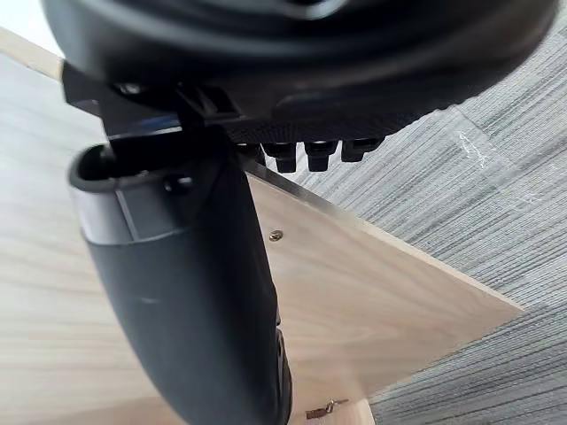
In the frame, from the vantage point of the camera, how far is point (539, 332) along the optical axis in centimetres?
50.5

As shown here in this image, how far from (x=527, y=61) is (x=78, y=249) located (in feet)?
3.149

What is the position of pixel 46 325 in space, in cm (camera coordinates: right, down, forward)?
(-14.9, 6.7, 16.2)

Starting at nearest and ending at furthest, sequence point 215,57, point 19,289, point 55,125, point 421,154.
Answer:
point 215,57 < point 55,125 < point 19,289 < point 421,154

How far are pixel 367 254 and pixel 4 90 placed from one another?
0.194 metres

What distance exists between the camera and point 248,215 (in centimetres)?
6.7

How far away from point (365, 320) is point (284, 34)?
0.286m

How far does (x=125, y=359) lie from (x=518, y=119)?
2.863ft

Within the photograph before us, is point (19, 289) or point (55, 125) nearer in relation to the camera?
point (55, 125)

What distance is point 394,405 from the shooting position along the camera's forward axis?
2.150 ft

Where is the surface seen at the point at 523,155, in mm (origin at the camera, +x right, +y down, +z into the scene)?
(534, -139, 608)

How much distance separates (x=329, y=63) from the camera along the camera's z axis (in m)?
0.046

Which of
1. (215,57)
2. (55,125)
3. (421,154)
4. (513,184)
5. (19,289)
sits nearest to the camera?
(215,57)

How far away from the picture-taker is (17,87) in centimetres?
7.8

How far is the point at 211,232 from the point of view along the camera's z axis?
0.178 feet

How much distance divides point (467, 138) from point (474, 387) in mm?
591

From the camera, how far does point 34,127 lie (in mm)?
85

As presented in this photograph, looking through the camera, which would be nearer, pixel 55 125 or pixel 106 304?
pixel 55 125

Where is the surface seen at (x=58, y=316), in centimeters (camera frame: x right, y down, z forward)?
(-14.0, 6.1, 16.1)

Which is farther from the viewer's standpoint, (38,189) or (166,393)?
(38,189)

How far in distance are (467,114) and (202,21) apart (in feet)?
2.905

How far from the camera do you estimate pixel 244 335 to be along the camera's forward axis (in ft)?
0.209

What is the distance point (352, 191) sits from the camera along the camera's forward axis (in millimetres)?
947
